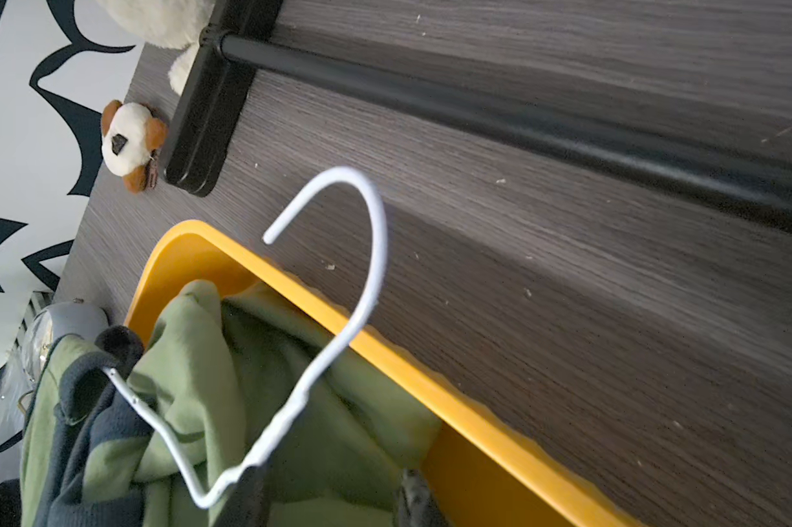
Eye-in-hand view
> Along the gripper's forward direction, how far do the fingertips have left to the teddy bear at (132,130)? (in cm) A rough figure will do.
38
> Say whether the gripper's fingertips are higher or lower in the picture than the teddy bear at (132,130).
lower
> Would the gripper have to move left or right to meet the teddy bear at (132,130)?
left
